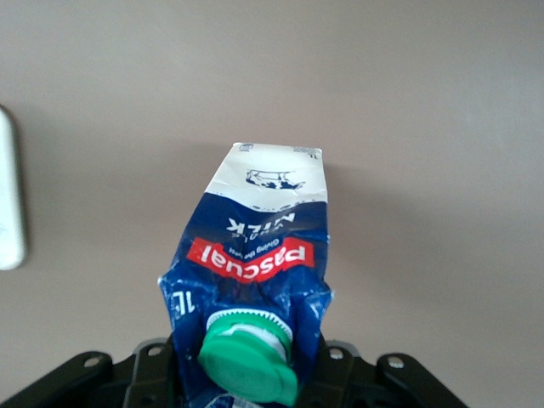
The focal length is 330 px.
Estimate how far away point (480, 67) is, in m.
0.35
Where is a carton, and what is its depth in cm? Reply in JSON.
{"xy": [255, 246], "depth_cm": 13.1}
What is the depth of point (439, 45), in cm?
34.9
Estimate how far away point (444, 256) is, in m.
0.41
